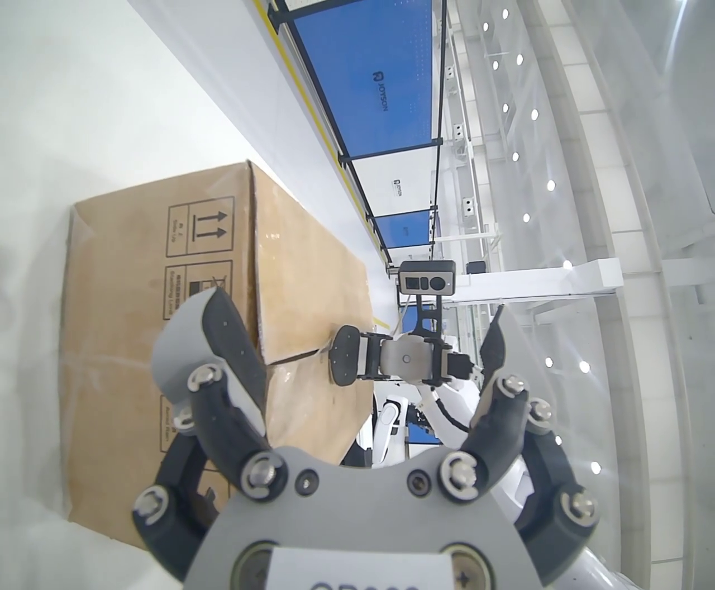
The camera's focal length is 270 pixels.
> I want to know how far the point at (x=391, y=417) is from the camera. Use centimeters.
221.5 centimeters, roughly.
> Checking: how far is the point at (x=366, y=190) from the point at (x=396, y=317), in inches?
168.2 inches or so.
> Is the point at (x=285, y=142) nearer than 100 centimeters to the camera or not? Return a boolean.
False
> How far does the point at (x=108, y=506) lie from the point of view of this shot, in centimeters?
It's about 14.9 centimeters away.
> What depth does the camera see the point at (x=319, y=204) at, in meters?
Roughly 2.449 meters from the viewpoint.
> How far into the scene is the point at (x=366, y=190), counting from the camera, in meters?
Estimated at 3.634 meters.
